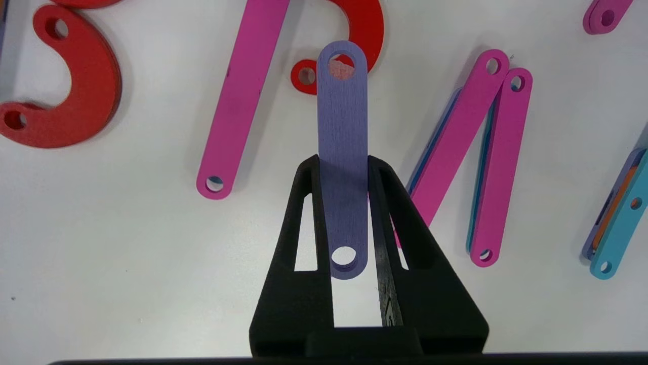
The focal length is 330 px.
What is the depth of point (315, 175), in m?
0.12
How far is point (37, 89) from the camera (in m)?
0.17
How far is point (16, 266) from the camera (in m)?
0.18
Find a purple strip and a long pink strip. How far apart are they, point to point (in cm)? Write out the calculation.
Purple strip: at (341, 126), depth ≈ 12.3 cm
Long pink strip: at (243, 96), depth ≈ 17.2 cm
Difference in the image plane ≈ 5.4 cm
Depth difference = 17.2 − 12.3 = 4.9 cm
Straight-line distance = √(difference in the image plane² + depth difference²) = √(5.4² + 4.9²) = 7.3 cm
